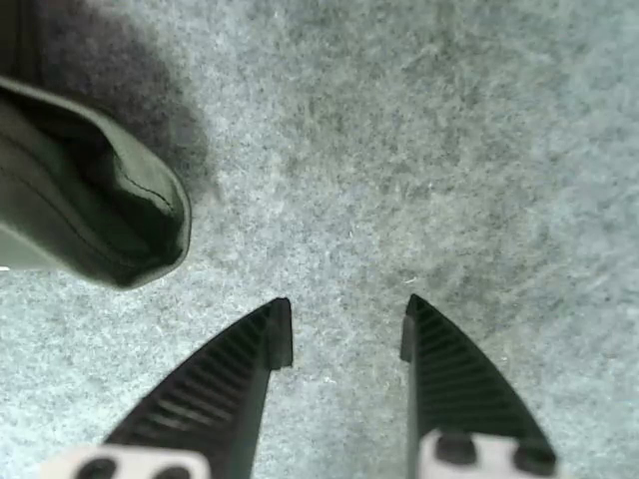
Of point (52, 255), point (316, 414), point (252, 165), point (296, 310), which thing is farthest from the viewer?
point (316, 414)

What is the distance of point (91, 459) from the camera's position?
0.238 ft

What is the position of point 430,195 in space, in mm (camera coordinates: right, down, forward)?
(39, -16, 154)

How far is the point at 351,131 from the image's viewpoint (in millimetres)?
142

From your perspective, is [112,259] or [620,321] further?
[620,321]

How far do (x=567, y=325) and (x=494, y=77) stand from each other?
4.48 inches

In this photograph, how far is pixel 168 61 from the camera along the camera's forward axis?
0.13 meters

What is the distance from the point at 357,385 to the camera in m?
0.21

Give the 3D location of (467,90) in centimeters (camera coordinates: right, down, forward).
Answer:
(4.5, -4.5, 13.5)

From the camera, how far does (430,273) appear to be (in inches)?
6.82

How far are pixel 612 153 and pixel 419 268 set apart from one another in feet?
0.24

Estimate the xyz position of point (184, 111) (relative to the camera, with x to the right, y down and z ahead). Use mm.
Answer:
(-40, -40, 138)

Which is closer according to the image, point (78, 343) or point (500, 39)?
point (500, 39)

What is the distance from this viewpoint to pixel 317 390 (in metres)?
0.21

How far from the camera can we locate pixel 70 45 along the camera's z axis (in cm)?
12.7

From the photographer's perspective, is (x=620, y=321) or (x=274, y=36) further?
(x=620, y=321)

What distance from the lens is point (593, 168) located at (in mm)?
149

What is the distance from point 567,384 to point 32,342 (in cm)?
23.8

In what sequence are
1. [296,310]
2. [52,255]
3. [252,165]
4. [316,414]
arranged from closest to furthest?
[52,255] → [252,165] → [296,310] → [316,414]

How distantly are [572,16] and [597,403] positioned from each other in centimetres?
18.3

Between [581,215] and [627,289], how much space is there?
4.5 centimetres

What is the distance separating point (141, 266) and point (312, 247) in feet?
0.19

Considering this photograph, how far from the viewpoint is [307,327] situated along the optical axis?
0.19m
